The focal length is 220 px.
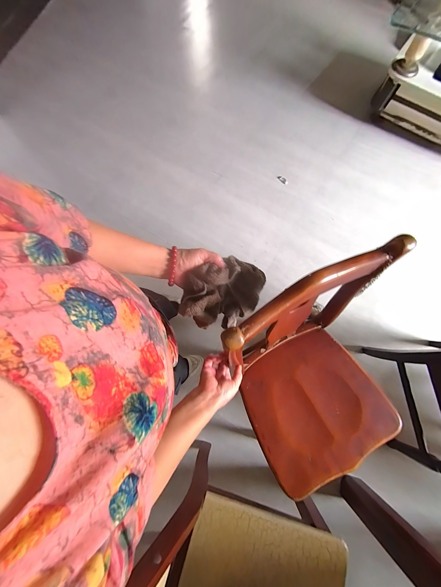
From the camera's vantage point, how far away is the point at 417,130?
1.458 metres

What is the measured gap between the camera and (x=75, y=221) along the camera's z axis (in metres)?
0.305

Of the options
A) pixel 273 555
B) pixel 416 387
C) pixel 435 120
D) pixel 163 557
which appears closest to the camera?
pixel 163 557

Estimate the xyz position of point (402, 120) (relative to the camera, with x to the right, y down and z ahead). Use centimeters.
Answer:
(120.1, -114.3, 145.8)

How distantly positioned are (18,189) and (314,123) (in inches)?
71.04

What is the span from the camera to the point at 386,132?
1.536 meters

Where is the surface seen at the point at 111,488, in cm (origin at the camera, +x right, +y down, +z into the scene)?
(-8.8, 15.7, 17.8)

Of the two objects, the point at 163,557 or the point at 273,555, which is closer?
the point at 163,557

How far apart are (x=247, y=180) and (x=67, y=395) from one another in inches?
62.49

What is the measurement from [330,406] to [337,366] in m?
0.123

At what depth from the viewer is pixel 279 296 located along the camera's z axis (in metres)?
0.354

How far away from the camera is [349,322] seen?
1.160 m

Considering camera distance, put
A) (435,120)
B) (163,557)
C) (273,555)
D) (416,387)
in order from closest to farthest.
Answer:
(163,557) → (273,555) → (416,387) → (435,120)

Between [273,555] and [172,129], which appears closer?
[273,555]

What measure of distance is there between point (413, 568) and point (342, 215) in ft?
5.055

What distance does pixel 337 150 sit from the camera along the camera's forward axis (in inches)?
58.39

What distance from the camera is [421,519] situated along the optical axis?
0.914 m

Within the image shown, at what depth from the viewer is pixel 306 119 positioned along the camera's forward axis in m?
1.451

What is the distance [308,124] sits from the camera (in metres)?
1.440

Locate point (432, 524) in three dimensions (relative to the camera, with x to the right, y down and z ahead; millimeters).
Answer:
(866, 947, 906)

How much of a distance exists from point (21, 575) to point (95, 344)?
0.132m

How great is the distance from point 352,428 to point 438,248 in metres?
1.330

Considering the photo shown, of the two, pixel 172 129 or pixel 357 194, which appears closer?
pixel 357 194
